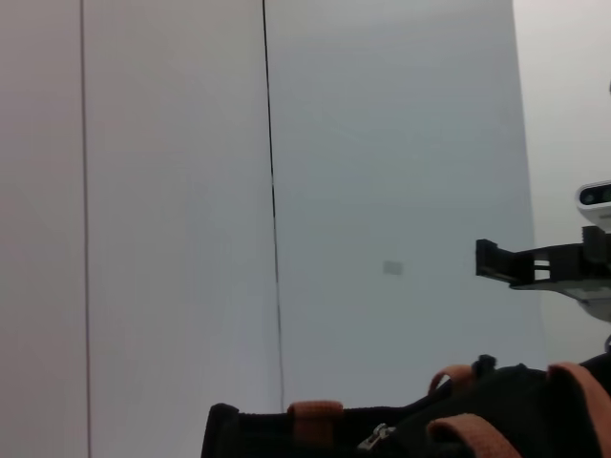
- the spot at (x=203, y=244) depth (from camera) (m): 0.78
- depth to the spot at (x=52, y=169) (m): 0.58
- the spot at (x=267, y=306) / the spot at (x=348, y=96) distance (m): 0.36
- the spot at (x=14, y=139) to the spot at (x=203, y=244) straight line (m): 0.29
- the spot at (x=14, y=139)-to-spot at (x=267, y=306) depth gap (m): 0.37
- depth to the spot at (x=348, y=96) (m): 0.94
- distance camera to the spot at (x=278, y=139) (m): 0.97
